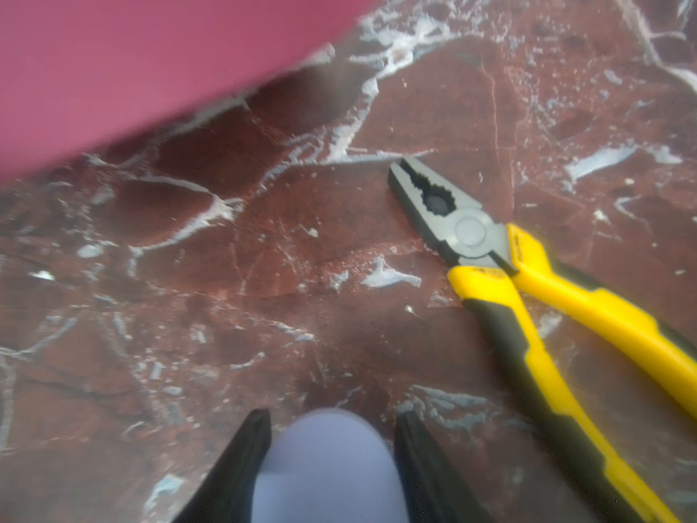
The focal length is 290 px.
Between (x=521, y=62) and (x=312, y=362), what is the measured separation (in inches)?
7.28

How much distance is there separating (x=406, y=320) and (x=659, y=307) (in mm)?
101

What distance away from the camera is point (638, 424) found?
11.6 cm

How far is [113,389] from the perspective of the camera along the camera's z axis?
5.06 inches

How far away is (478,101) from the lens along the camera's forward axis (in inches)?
6.36

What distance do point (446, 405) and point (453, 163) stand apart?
105 millimetres

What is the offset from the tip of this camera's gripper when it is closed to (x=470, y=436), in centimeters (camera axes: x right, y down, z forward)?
(5.2, 1.3, 2.1)

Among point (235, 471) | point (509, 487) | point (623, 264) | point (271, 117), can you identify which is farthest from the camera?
point (271, 117)

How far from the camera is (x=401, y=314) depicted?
132 millimetres

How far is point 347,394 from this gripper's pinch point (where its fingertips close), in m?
0.028

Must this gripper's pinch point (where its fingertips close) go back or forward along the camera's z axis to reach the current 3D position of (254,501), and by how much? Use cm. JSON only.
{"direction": "back", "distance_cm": 2.0}

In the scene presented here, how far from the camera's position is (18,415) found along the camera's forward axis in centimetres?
12.7

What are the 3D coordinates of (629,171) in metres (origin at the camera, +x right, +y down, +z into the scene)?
(0.131, -0.039, 0.145)

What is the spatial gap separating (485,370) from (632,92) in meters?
0.154

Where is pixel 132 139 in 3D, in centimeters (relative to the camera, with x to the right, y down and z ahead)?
(-12.9, -6.8, 16.7)

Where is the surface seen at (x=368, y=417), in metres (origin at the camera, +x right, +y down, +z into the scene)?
(0.008, 0.059, 0.121)

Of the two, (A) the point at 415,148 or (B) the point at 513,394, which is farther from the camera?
(A) the point at 415,148

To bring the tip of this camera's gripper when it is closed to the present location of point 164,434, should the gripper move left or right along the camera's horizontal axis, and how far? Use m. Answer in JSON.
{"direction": "left", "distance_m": 0.074}

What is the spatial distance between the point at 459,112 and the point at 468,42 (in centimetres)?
4.8

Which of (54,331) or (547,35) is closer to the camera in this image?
(54,331)

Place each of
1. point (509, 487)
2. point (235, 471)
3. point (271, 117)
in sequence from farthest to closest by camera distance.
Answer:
point (271, 117)
point (509, 487)
point (235, 471)

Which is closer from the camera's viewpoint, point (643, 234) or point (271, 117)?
point (643, 234)

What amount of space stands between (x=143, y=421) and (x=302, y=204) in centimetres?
11.6

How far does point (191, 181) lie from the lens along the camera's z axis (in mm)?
157

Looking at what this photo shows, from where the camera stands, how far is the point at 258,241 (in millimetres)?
145

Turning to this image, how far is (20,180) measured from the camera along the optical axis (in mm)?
164

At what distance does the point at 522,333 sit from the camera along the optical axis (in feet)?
0.364
